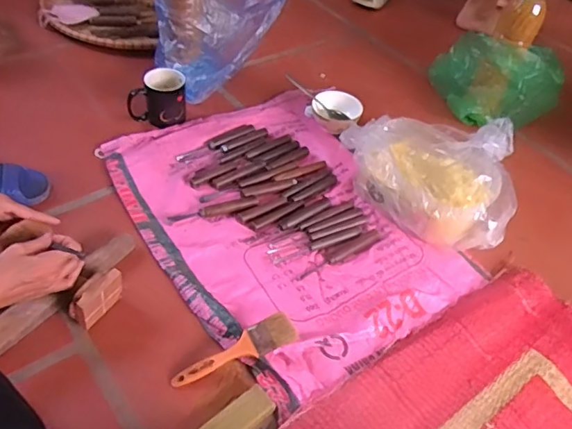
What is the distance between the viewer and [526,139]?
1.16 meters

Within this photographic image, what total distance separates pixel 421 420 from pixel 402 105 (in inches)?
30.39

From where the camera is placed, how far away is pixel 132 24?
1.25 metres

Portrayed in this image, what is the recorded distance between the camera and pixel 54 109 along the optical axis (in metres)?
1.15

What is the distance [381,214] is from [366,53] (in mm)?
570

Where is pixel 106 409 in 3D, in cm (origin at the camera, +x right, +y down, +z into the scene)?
(-23.3, 25.3, 65.2)

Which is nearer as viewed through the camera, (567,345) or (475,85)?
(567,345)

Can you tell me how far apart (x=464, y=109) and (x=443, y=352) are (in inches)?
24.26

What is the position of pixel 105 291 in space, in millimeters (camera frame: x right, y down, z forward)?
(-249, 107, 694)

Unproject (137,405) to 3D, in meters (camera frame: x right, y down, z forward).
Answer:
(-0.195, 0.250, 0.658)

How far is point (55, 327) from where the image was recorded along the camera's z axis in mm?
706

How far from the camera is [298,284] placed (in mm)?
810

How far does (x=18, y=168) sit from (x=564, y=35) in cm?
169.7

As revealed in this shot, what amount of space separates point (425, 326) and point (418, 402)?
0.408ft

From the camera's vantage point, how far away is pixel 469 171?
2.851 feet

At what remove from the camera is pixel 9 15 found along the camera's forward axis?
4.110 feet

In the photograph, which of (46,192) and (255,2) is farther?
(255,2)

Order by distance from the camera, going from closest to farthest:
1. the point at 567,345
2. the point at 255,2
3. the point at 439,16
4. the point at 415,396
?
the point at 415,396 → the point at 567,345 → the point at 255,2 → the point at 439,16

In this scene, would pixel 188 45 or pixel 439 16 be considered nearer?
pixel 188 45

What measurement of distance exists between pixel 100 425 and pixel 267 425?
213 millimetres

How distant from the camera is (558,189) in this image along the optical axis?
1.04m

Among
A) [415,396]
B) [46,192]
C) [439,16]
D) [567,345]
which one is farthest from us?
[439,16]

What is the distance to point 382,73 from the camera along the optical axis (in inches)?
50.08
